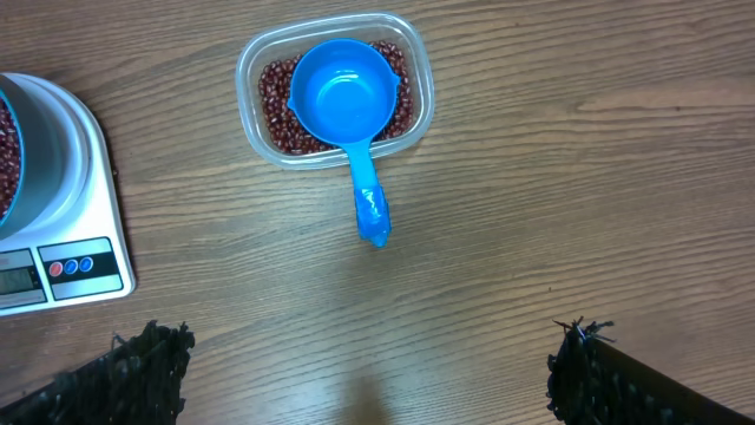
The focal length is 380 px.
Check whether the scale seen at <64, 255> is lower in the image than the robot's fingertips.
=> No.
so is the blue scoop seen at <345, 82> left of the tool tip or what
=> yes
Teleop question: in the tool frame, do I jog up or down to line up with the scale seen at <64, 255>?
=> For pointing at the scale seen at <64, 255>, the required vertical shift in the tool frame is down.
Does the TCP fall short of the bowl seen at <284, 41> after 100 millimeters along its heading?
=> yes
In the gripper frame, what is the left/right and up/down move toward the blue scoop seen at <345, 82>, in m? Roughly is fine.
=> It's 0.03 meters to the left and 0.03 meters up in the gripper's frame.
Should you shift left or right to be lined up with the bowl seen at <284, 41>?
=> My answer: left.
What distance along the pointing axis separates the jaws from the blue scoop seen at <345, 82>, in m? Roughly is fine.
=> 0.30 meters in the pointing direction.
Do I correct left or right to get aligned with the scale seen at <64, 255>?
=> Left, I think.
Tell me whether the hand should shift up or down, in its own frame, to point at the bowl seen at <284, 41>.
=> To aim directly at the bowl seen at <284, 41>, the end effector must shift, in its own frame, up.
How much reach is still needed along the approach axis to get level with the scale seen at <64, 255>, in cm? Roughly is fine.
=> About 24 centimeters.
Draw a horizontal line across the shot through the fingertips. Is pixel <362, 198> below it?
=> No.
